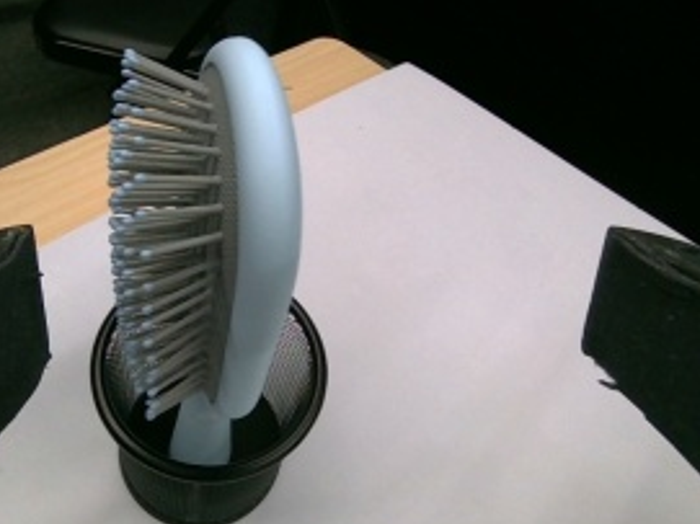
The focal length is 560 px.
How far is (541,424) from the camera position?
1.138ft

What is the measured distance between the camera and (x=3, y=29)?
1430 millimetres

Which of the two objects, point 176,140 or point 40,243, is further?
point 40,243

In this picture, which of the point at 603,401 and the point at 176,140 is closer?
the point at 176,140

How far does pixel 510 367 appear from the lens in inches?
14.40

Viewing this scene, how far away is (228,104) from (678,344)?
8.5cm

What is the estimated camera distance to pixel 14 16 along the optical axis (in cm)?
147.5

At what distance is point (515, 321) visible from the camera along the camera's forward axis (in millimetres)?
390

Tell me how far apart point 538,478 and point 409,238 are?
172mm

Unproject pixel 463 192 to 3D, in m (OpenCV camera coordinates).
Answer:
(0.088, -0.056, 0.457)

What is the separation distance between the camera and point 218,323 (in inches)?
4.98

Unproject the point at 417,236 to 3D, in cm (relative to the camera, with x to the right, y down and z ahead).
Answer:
(4.7, -1.9, 41.5)

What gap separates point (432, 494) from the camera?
30.4cm

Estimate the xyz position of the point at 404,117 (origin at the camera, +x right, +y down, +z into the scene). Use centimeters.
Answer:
(4.6, -12.8, 49.9)

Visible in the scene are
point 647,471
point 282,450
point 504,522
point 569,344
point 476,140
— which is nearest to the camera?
point 282,450

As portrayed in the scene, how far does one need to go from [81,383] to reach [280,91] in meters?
0.243

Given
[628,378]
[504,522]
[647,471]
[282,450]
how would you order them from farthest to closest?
[647,471] → [504,522] → [282,450] → [628,378]

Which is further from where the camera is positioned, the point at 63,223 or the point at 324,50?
the point at 324,50

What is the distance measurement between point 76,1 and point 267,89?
3.175ft

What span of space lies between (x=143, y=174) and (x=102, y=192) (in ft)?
1.026

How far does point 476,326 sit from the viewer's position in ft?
1.243

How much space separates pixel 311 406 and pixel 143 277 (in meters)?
0.108

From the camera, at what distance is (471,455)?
32.3cm
